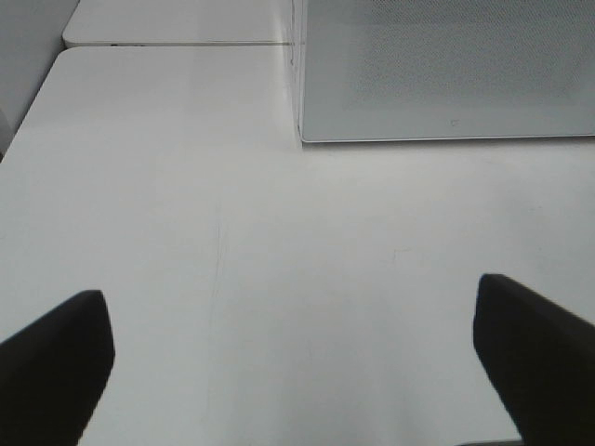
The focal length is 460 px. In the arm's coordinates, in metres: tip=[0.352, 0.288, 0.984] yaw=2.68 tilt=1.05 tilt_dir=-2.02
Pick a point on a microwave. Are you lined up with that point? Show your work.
Microwave: pixel (387, 70)
Spot straight below the gripper: below the picture
Offset right in the picture ≈ 0.095 m
Offset up in the picture ≈ 0.355 m
Picture right, in the arm's axes = (cos(yaw), sin(yaw)) = (cos(2.68), sin(2.68)) = (-0.895, 0.445)
Picture up, in the arm's axes = (-sin(yaw), cos(yaw)) = (-0.445, -0.895)
Move = offset right · picture right + offset up · picture up = 0.095 · (-0.895, 0.445) + 0.355 · (-0.445, -0.895) = (-0.243, -0.275) m
New position = tip + move = (0.352, 0.288) + (-0.243, -0.275) = (0.109, 0.013) m
Length of the move = √((-0.243)² + (-0.275)²) = 0.367 m
Lined up (within 0.02 m)? 0.367 ≥ 0.02, so no
